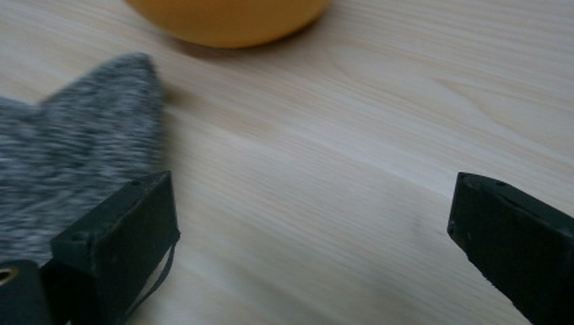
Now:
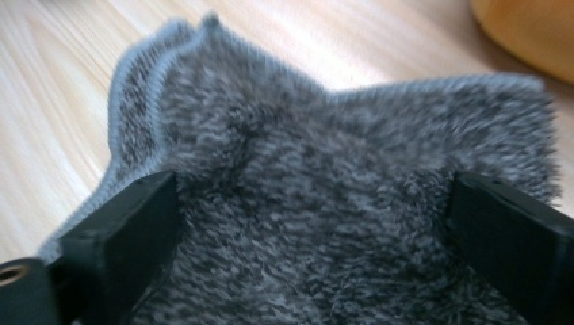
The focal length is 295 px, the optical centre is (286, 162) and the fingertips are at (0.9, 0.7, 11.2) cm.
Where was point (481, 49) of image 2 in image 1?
[179, 43]
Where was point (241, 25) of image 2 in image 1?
out of view
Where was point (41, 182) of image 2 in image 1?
out of view
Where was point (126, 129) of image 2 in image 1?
out of view
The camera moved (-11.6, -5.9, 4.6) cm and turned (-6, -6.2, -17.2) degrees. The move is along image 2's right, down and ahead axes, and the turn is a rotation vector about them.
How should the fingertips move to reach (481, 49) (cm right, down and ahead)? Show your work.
In image 1: (179, 43)
Lens distortion: small
With the camera's turn undone = (179, 43) rotated by (6, 6.2, 17.2) degrees = (254, -13)
Disparity in x = 254 - 481 = -227 px
Pixels from centre = 254 - 286 = -32 px
Depth = (focal length * move right - pixels from centre * move ahead) / disparity = (295 * (-11.6) - (-32) * 4.6) / (-227) = (-3422 - (-147.2)) / (-227) = -3274.8 / (-227) = 14.4 cm
Right of the camera = (x - centre x) * depth / focal length = (481 - 286) * 14.4 / 295 = 9.5 cm
Down from the camera = (y - centre y) * depth / focal length = (49 - 162) * 14.4 / 295 = -5.5 cm
Offset = (right, down, depth) - fingertips = (9.5, -5.5, 14.4) - (0.9, 0.7, 11.2) = (8.6, -6.2, 3.2) cm
If I closed now, would that point be between the fingertips? no
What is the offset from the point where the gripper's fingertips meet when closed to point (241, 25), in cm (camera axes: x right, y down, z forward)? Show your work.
In image 1: out of view, so can't triangulate
Estimated depth ≈ 15.7 cm
Right of the camera = (x - centre x) * depth / focal length = (241 - 286) * 15.7 / 295 = -2.4 cm
Down from the camera = (y - centre y) * depth / focal length = (25 - 162) * 15.7 / 295 = -7.3 cm
Offset = (right, down, depth) - fingertips = (-2.4, -7.3, 15.7) - (0.9, 0.7, 11.2) = (-3.3, -8.0, 4.5) cm
If I closed now, would that point be between the fingertips? no
